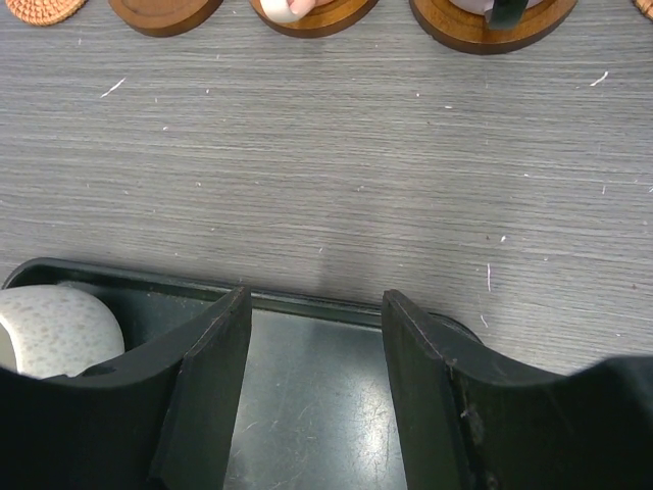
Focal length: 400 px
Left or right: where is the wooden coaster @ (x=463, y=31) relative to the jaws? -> right
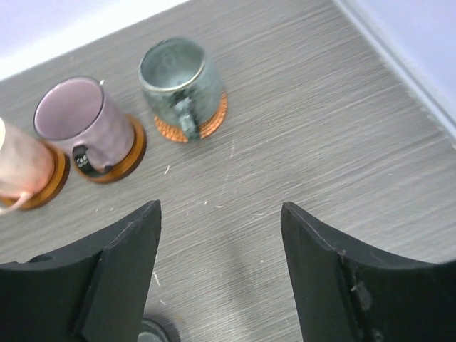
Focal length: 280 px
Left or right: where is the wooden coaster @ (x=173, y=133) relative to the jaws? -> left
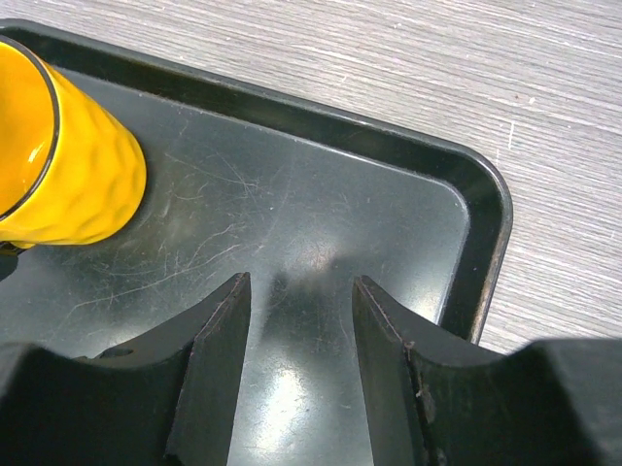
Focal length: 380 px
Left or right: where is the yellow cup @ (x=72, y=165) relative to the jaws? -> left
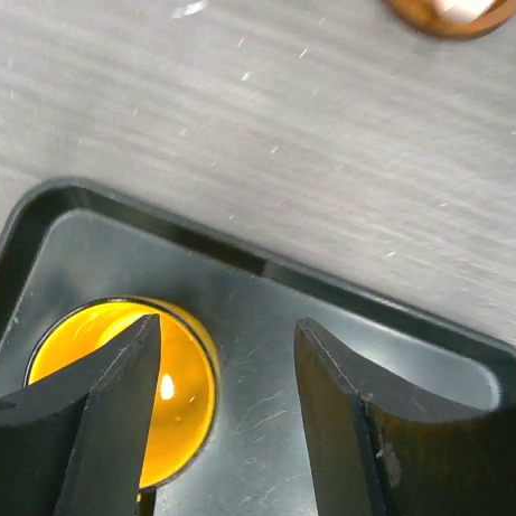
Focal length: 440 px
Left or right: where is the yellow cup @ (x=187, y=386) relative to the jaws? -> left
